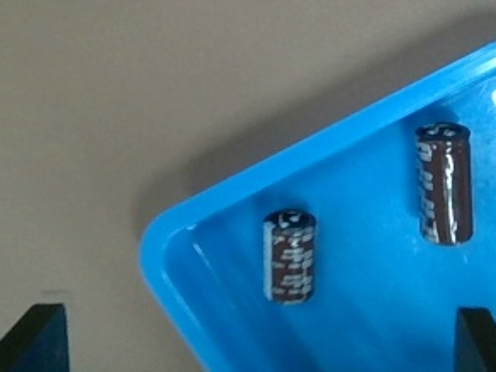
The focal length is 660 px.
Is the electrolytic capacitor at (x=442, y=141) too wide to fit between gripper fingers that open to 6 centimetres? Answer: no
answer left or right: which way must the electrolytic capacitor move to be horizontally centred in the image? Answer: left
